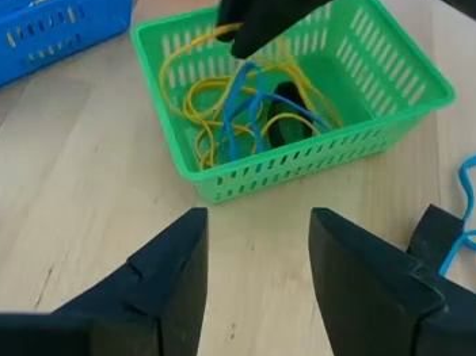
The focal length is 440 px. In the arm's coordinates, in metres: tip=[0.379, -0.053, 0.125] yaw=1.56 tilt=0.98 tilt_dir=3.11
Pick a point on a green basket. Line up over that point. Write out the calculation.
Green basket: at (323, 148)
Where the gripper would land: (231, 345)
Offset right in the image: about 0.047 m
Offset up in the image: about 0.086 m
Image right, in the arm's axes = (cos(yaw), sin(yaw)) = (cos(1.56), sin(1.56)) = (0.011, 1.000)
Image up, in the arm's axes = (-sin(yaw), cos(yaw)) = (-1.000, 0.011)
Move = offset right * image right + offset up * image up = 0.047 * (0.011, 1.000) + 0.086 * (-1.000, 0.011) = (-0.085, 0.048) m
Goal = tip + move = (0.379, -0.053) + (-0.085, 0.048) = (0.294, -0.005) m
Length of the move = sqrt((-0.085)^2 + 0.048^2) = 0.098 m
Lined up already (within 0.02 m)? 0.098 >= 0.02, so no
